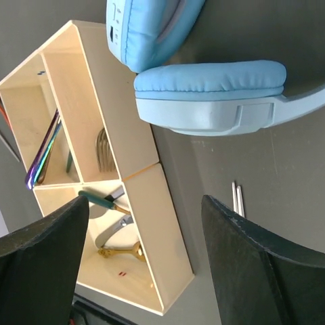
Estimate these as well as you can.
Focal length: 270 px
The lateral offset of the chopsticks at (x=236, y=200) from the gripper fingertips is 9.5 cm to the right.
Along the gripper's pointing direction, the chopsticks at (x=236, y=200) lies ahead of the fingertips by 7.2 cm.
